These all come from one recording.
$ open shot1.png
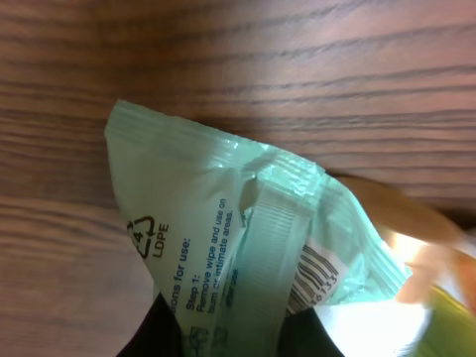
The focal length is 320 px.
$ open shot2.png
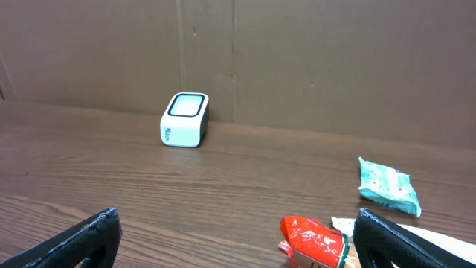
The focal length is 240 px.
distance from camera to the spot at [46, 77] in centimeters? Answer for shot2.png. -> Measured from the camera, the spot at [46, 77] is 76.5 centimeters away.
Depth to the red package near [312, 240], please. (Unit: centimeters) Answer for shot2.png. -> Measured from the camera, the red package near [312, 240] is 24.6 centimeters away.
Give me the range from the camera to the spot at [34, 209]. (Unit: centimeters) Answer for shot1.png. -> The distance between the lens and the spot at [34, 209] is 14.5 centimeters.
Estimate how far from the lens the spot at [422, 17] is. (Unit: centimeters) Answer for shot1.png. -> From where the picture was taken, the spot at [422, 17] is about 12.1 centimeters away.
